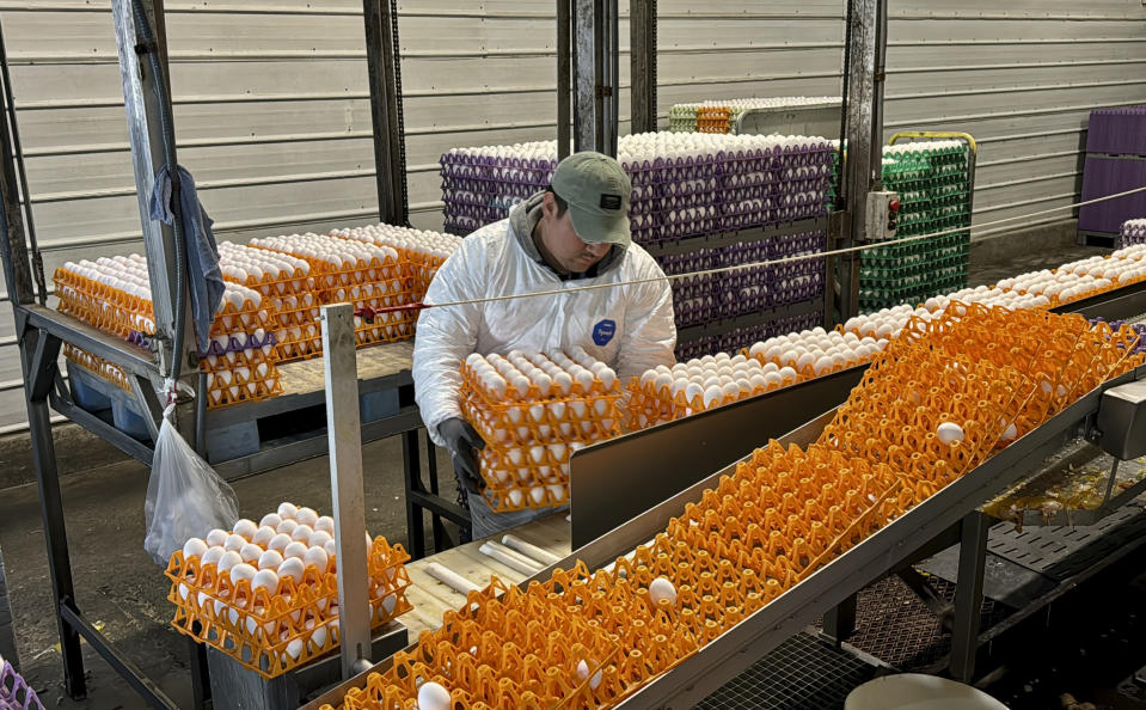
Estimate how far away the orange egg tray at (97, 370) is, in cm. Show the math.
Opposite edges: (62, 352), (129, 383)
Real size ≈ 31.4 cm
Size in pixels = sqrt((129 - 62)^2 + (383 - 352)^2) = 74 px
Focal length ≈ 1000 px
Distance = focal length * real size / size in pixels = 1000 * 31.4 / 74 = 424.3 cm
